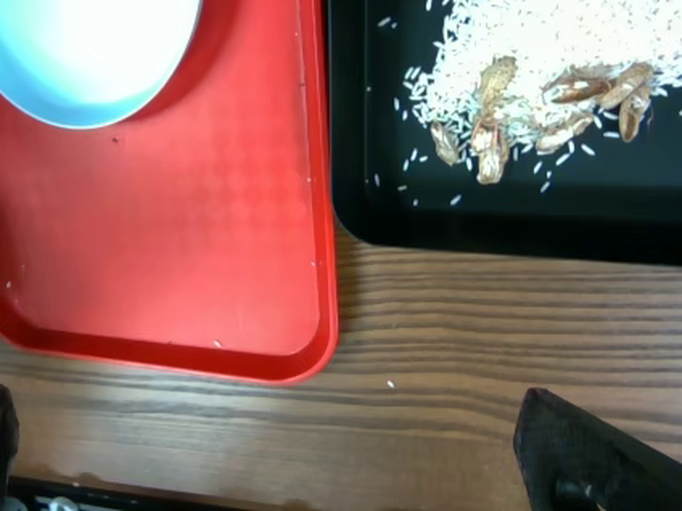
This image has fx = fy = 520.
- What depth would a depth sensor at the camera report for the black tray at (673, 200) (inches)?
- Roughly 9.8 inches from the viewpoint.
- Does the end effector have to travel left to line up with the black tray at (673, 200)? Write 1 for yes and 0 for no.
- 0
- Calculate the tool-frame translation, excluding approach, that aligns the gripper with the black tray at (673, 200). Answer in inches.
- It's 7.7 inches right and 0.9 inches down in the gripper's frame.
